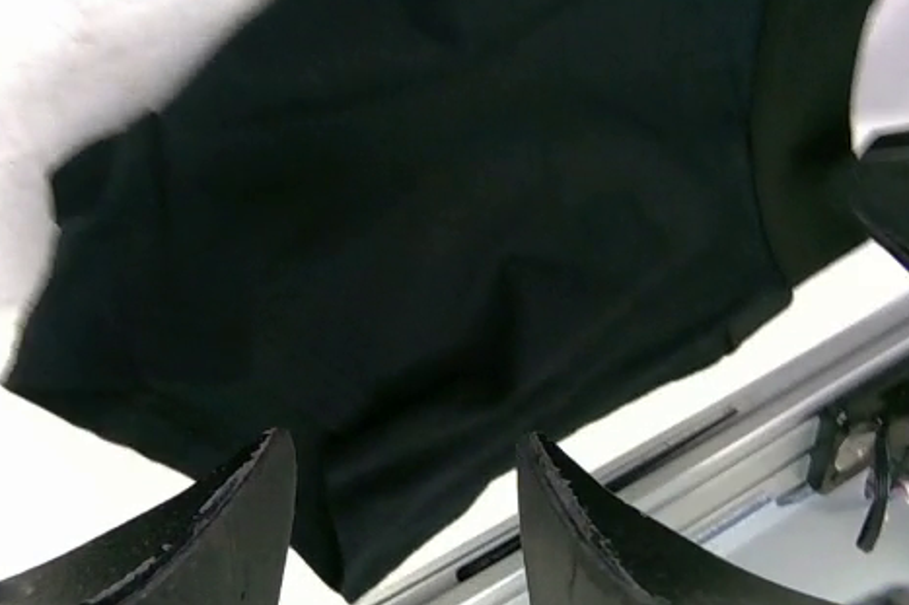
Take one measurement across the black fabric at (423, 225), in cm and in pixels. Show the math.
True size ≈ 20.4 cm
Endpoints: (103, 437), (762, 2)
Size in pixels = √((762 − 103)² + (437 − 2)²) = 790 px
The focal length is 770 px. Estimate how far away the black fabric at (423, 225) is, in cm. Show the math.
Distance = focal length × true size / size in pixels = 770 × 20.4 / 790 = 19.9 cm
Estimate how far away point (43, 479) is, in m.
0.198
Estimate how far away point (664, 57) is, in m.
0.201
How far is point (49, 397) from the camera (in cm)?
17.0
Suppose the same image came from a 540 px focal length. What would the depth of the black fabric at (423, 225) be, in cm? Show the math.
Distance = focal length × true size / size in pixels = 540 × 20.4 / 790 = 13.9 cm
